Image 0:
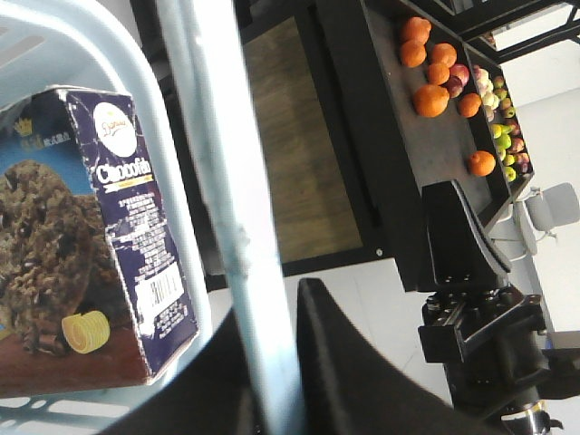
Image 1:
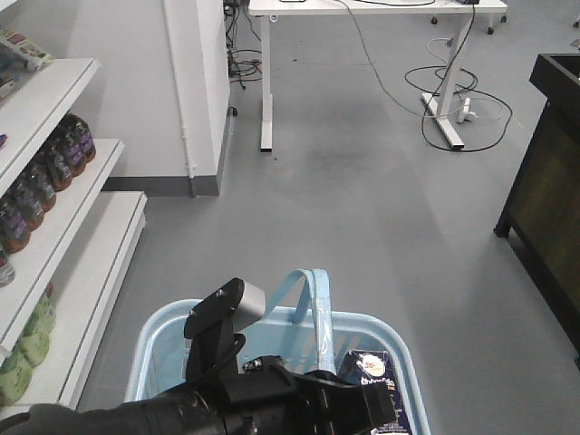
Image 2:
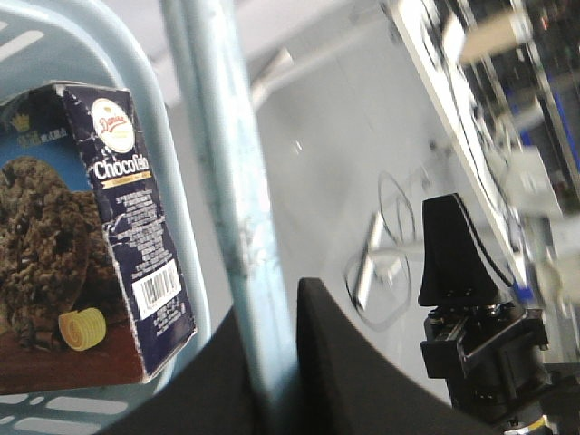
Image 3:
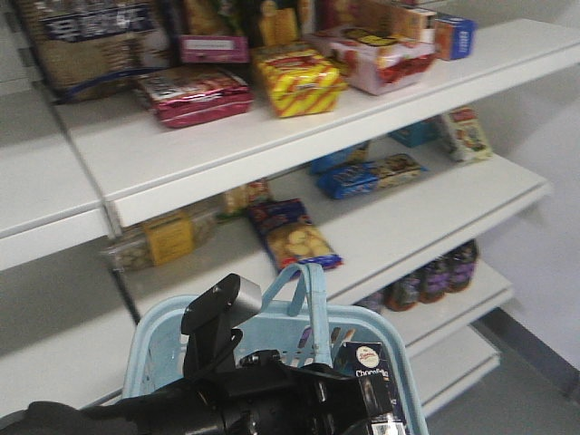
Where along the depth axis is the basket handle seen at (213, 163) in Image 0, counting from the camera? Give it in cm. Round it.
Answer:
6
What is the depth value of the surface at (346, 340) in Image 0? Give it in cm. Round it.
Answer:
8
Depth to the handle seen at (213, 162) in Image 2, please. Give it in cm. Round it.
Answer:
7
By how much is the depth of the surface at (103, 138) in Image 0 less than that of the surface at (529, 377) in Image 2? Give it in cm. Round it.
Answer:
12
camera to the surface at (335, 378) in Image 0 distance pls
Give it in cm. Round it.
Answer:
7
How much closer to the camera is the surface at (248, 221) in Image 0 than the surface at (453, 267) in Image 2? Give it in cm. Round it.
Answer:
24
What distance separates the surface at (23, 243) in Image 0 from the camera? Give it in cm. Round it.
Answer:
18
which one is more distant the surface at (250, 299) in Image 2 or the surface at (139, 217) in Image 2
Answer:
surface at (139, 217) in Image 2
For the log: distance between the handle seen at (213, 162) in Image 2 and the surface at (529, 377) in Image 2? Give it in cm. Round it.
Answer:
30
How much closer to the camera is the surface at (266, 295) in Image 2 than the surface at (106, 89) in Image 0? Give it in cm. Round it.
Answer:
13
